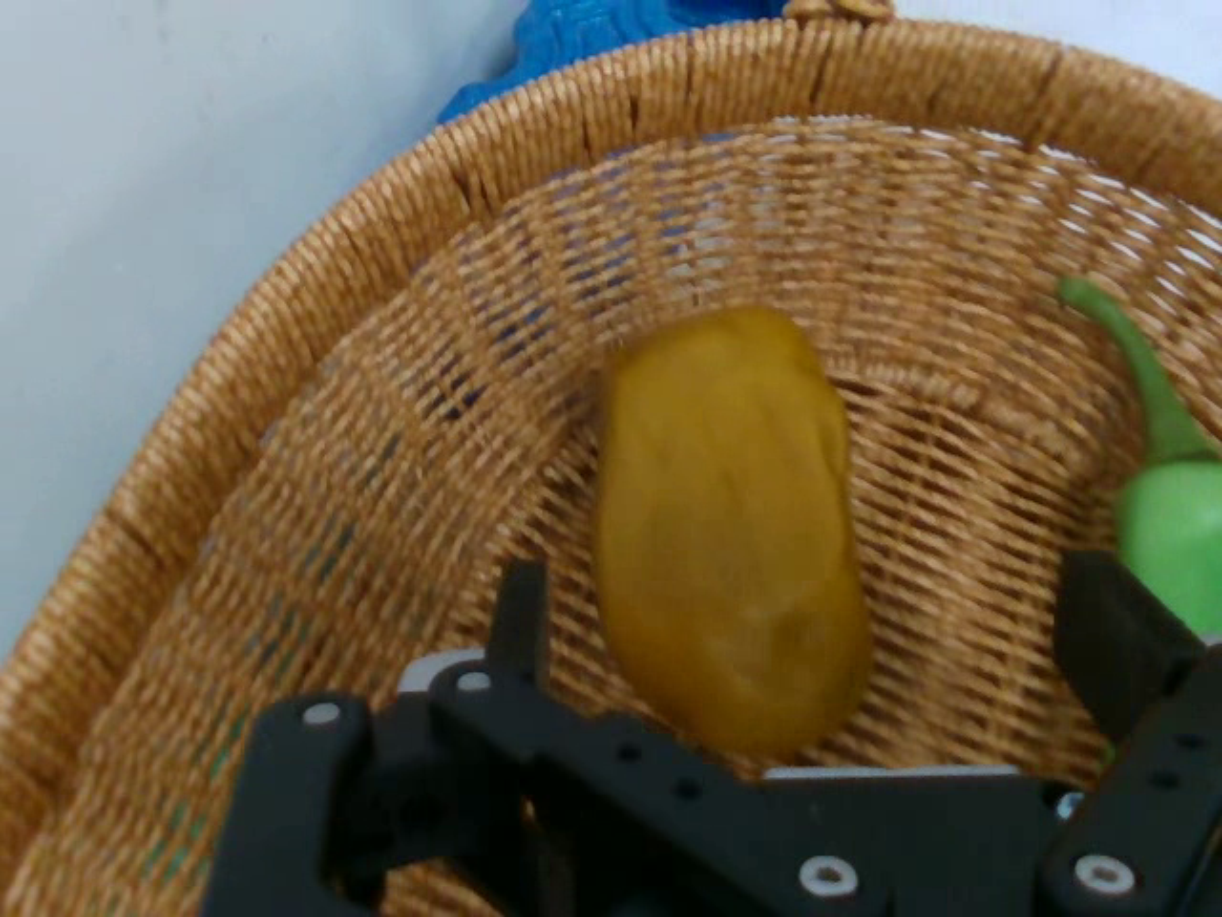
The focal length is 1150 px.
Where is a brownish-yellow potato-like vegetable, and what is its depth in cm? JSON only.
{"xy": [730, 526], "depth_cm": 21.5}
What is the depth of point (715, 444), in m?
0.222
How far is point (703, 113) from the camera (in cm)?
25.1
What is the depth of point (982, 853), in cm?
10.5
